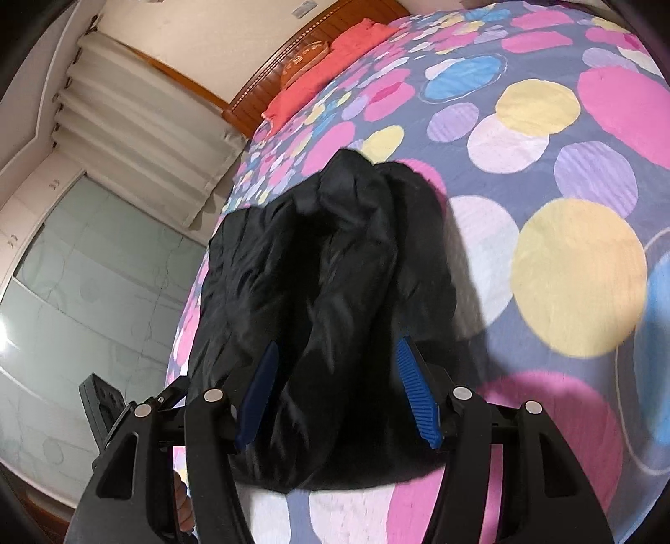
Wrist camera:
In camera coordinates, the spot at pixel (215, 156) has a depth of 1751 mm.
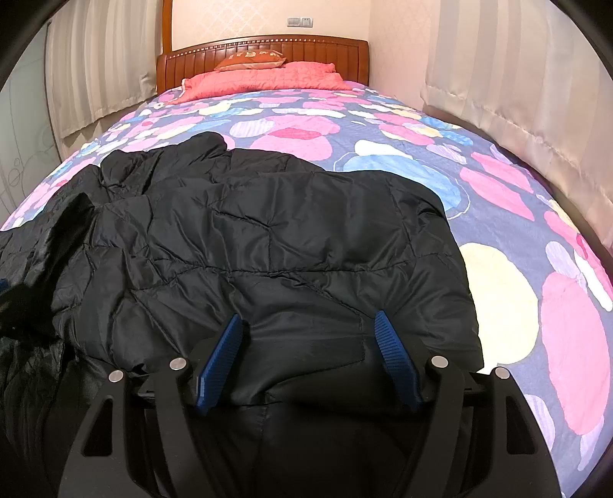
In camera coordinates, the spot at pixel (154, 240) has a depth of 142 mm.
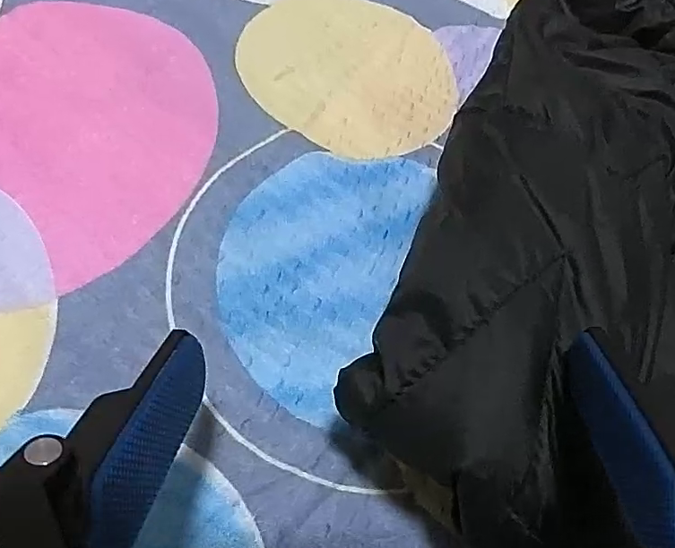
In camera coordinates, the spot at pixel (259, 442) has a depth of 150 mm.
